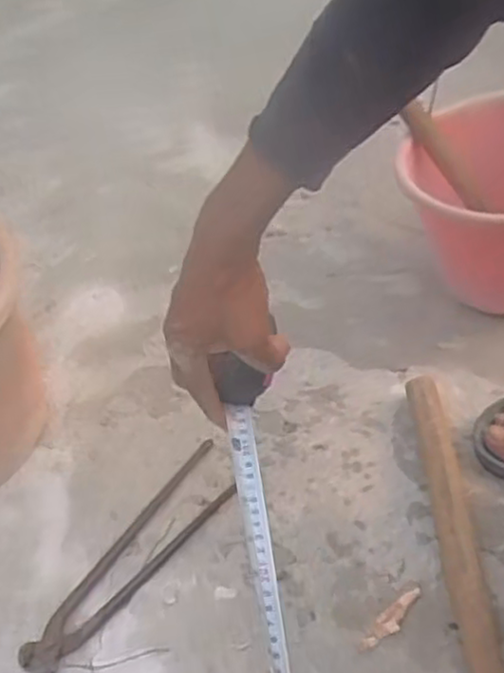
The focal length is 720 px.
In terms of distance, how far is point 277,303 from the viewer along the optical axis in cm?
83.4

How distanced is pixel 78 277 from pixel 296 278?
27.5 cm

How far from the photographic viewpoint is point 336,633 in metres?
0.561

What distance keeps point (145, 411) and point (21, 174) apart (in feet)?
1.904

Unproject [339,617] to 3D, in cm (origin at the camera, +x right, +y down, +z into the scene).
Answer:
(7.2, 22.7, 57.1)

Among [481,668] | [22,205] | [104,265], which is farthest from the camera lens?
[22,205]

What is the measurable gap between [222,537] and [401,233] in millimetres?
462

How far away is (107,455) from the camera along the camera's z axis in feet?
2.328

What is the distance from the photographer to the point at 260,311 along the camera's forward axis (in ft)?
1.637

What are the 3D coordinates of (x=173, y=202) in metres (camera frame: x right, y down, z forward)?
(-0.111, -0.192, 1.051)

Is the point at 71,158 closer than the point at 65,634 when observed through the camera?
No

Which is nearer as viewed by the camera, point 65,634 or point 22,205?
point 65,634

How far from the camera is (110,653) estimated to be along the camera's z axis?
0.566m

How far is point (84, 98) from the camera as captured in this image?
4.309 ft

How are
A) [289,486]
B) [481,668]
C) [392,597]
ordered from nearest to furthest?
[481,668], [392,597], [289,486]

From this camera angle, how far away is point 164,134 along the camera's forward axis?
3.770 feet

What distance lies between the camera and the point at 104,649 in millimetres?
569

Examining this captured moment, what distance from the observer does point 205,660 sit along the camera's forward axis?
0.562 meters

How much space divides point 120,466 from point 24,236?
0.458m

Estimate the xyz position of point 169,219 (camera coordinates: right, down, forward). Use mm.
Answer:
(-113, -164, 1020)

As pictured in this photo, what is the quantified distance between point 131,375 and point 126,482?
133mm

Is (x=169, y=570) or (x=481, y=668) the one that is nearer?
(x=481, y=668)

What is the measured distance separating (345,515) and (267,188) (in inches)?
12.31
